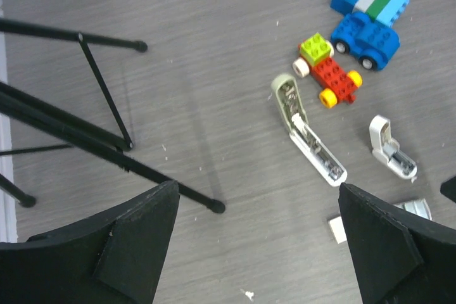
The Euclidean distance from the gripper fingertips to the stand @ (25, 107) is 18.3 cm.
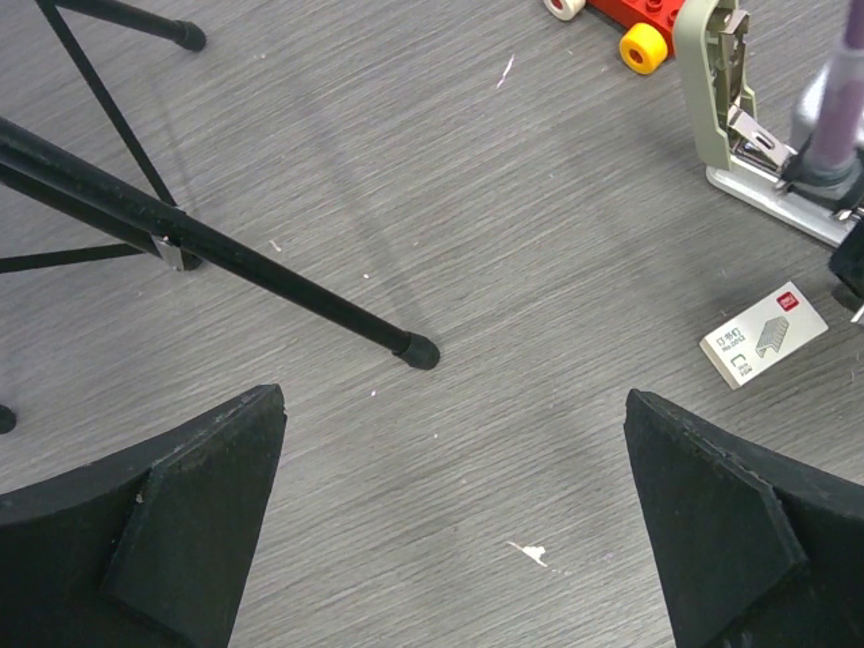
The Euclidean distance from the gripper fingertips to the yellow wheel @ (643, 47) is 28.2 cm.
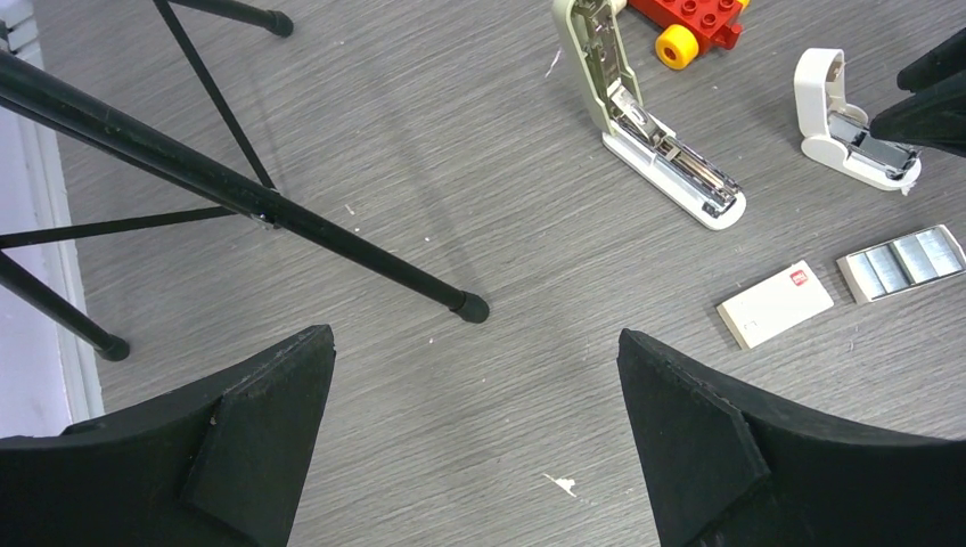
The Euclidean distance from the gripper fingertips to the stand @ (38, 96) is 16.2 cm.
